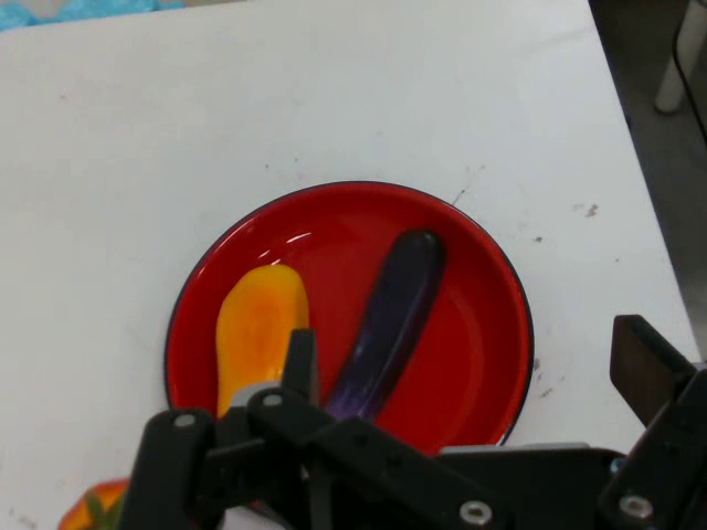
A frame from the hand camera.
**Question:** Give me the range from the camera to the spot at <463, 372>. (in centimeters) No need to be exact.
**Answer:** 44 cm

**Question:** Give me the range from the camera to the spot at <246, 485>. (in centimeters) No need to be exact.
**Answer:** 13 cm

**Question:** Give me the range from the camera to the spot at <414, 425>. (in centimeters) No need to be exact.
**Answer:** 43 cm

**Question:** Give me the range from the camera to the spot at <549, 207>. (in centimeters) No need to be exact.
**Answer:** 50 cm

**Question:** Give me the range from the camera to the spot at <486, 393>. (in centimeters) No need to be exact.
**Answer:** 43 cm

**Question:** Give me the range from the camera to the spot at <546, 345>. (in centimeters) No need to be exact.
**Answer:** 45 cm

